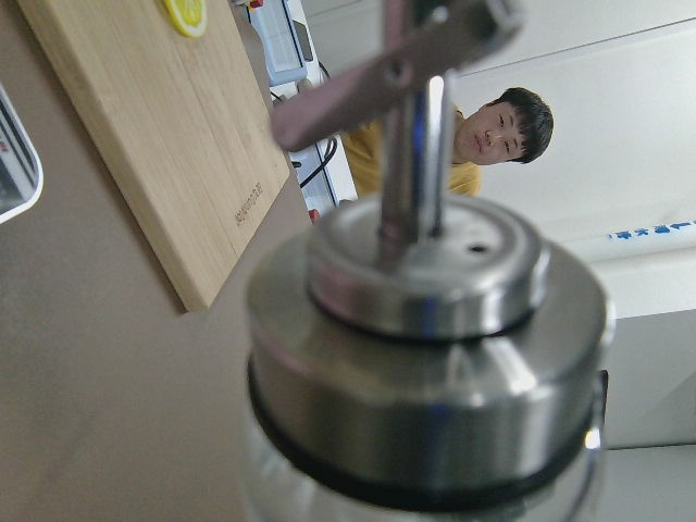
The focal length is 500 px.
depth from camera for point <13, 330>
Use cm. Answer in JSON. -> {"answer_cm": 22}
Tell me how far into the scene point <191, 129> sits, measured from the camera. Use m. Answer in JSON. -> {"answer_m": 0.36}
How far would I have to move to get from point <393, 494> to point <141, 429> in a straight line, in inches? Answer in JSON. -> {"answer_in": 8}
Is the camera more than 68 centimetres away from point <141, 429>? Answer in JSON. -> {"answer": false}
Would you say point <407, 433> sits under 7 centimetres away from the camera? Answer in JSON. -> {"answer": false}
